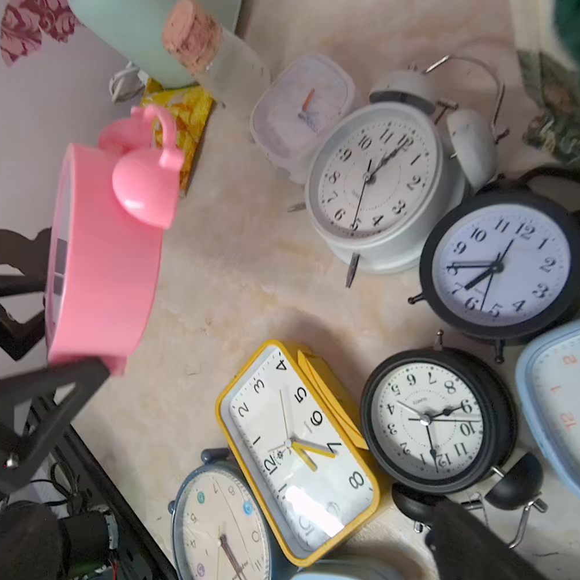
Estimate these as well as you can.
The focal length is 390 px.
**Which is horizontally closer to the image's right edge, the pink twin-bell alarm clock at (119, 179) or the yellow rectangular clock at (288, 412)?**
the yellow rectangular clock

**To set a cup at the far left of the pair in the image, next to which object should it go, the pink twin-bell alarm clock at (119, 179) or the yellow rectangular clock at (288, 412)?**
the pink twin-bell alarm clock

